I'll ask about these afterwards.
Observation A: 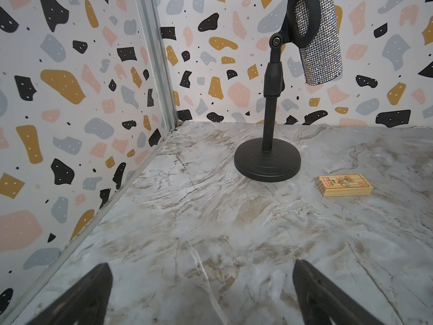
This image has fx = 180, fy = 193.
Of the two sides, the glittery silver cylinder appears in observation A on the right.
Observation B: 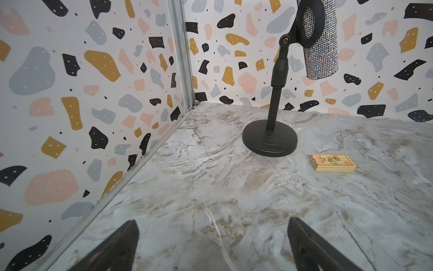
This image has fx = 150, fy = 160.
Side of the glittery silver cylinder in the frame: right.
